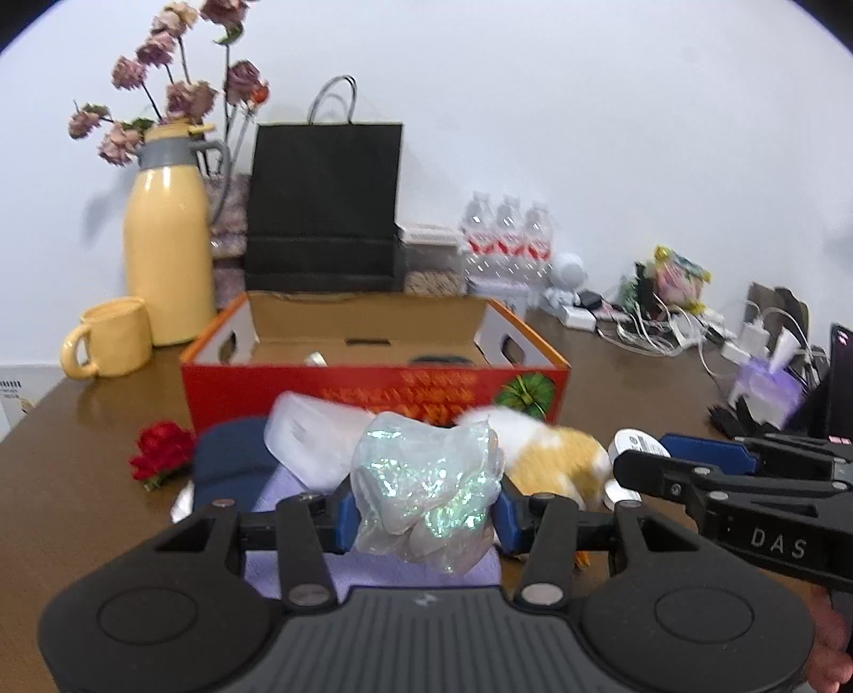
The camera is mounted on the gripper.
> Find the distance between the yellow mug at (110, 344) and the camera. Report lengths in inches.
14.2
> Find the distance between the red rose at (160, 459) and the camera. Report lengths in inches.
9.1
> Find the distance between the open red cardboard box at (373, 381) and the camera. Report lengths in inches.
11.8
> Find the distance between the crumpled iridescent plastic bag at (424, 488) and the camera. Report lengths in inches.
4.8
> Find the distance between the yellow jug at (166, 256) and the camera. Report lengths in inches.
16.7
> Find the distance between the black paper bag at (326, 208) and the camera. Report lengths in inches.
23.1
